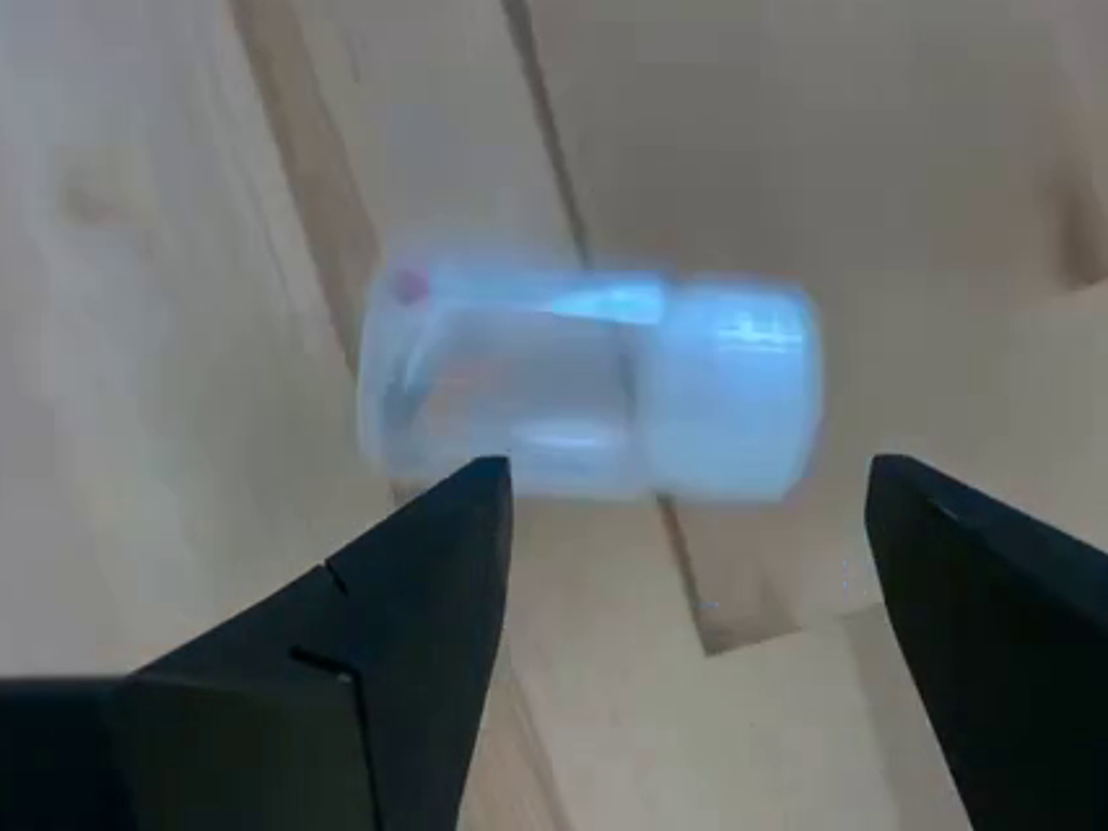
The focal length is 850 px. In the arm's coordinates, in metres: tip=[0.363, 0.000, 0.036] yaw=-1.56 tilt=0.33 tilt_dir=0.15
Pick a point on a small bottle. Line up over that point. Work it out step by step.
Small bottle: pixel (626, 377)
Going straight down, the gripper lands at: (704, 461)
Gap right in the image ≈ -0.014 m
Gap up in the image ≈ 0.014 m
Image right, in the arm's axes = (cos(yaw), sin(yaw)) = (cos(-1.56), sin(-1.56)) = (0.011, -1.000)
Image up, in the arm's axes = (-sin(yaw), cos(yaw)) = (1.000, 0.011)
Move = gap right · image right + gap up · image up = -0.014 · (0.011, -1.000) + 0.014 · (1.000, 0.011) = (0.014, 0.014) m
Goal = tip + move = (0.363, 0.000) + (0.014, 0.014) = (0.377, 0.014) m
Distance to move = √(0.014² + 0.014²) = 0.01980 m
Lined up already (within 0.02 m)? 0.01980 < 0.02, so yes
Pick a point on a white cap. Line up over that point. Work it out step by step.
White cap: pixel (730, 367)
Going straight down, the gripper lands at: (704, 461)
Gap right in the image ≈ 0.004 m
Gap up in the image ≈ 0.017 m
Image right, in the arm's axes = (cos(yaw), sin(yaw)) = (cos(-1.56), sin(-1.56)) = (0.011, -1.000)
Image up, in the arm's axes = (-sin(yaw), cos(yaw)) = (1.000, 0.011)
Move = gap right · image right + gap up · image up = 0.004 · (0.011, -1.000) + 0.017 · (1.000, 0.011) = (0.017, -0.004) m
Goal = tip + move = (0.363, 0.000) + (0.017, -0.004) = (0.380, -0.004) m
Distance to move = √(0.017² + (-0.004)²) = 0.017 m
Lined up already (within 0.02 m)? 0.017 < 0.02, so yes
